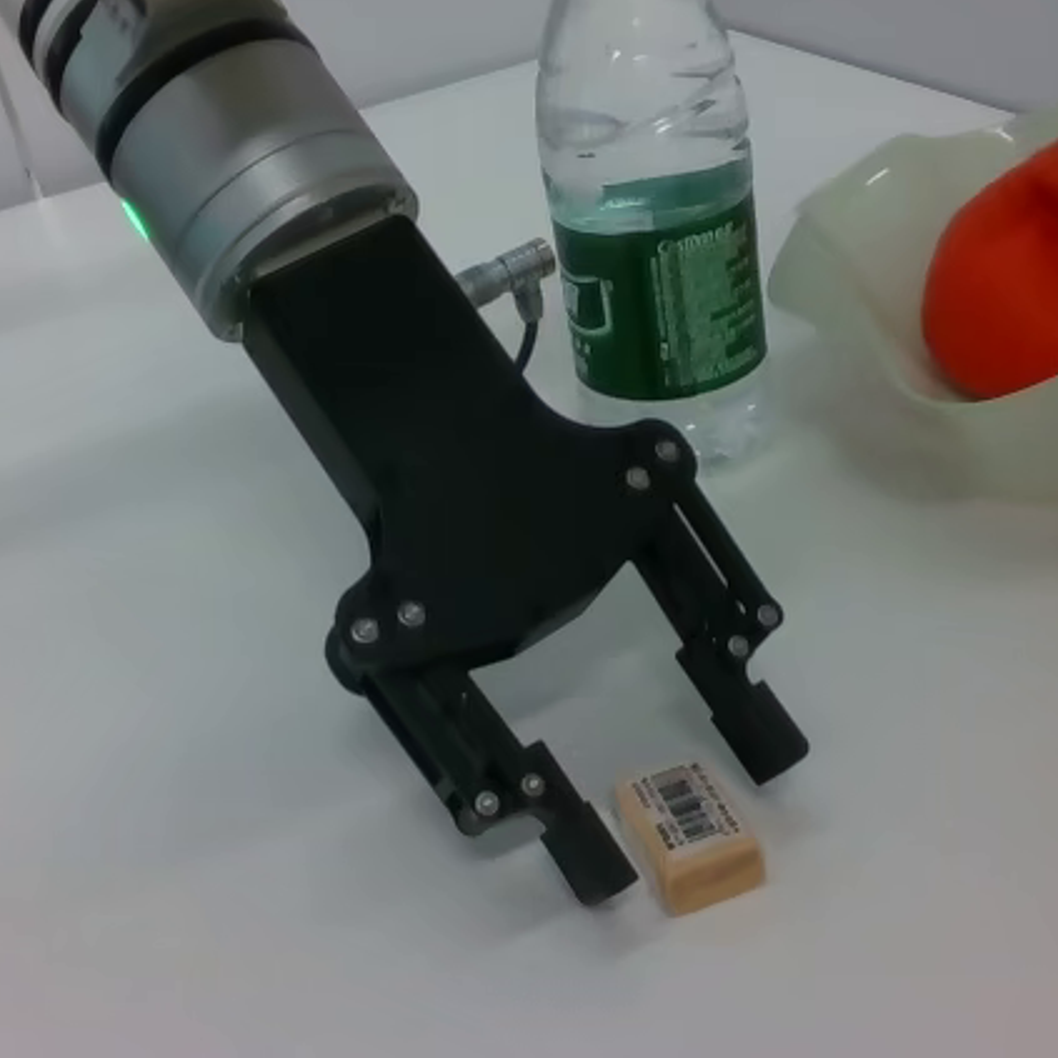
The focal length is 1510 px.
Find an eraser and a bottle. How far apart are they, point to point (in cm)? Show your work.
Eraser: pixel (686, 834), depth ≈ 31.1 cm
Bottle: pixel (656, 206), depth ≈ 41.2 cm
Difference across the image ≈ 14.6 cm
Depth difference = 41.2 - 31.1 = 10.1 cm
Total distance = √(difference across the image² + depth difference²) = √(14.6² + 10.1²) = 17.8 cm
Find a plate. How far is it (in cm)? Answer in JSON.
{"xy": [874, 233], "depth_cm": 49.1}
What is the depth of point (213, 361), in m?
0.590
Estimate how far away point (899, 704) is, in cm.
35.4
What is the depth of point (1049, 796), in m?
0.321
